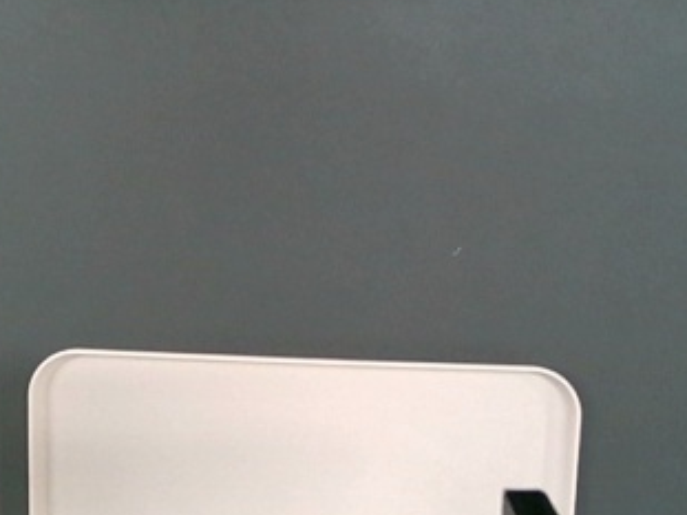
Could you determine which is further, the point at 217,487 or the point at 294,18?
the point at 217,487

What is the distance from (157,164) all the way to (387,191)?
0.154 m

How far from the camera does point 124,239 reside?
1.858ft

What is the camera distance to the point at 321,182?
22.24 inches

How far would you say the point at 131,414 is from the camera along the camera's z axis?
588 mm

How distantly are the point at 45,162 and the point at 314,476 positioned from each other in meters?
0.282

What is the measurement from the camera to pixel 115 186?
560 millimetres

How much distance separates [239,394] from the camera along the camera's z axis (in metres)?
0.587

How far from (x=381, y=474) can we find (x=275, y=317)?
0.132m

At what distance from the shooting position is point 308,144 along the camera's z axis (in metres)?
0.560

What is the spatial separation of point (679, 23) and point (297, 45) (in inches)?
9.79

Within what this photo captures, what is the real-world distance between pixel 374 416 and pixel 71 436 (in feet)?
0.691

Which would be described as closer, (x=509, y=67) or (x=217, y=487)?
(x=509, y=67)

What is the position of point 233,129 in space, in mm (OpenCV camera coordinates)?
(-73, -85, 557)

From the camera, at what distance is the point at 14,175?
556 millimetres

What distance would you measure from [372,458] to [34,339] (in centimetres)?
24.6

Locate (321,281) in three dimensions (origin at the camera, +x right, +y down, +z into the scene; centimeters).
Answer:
(-1.6, 1.6, 57.6)

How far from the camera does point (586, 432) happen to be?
60.0cm

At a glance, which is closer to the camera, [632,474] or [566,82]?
[566,82]

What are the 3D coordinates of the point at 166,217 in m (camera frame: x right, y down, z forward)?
(-0.119, -0.027, 0.565)

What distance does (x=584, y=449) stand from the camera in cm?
60.2
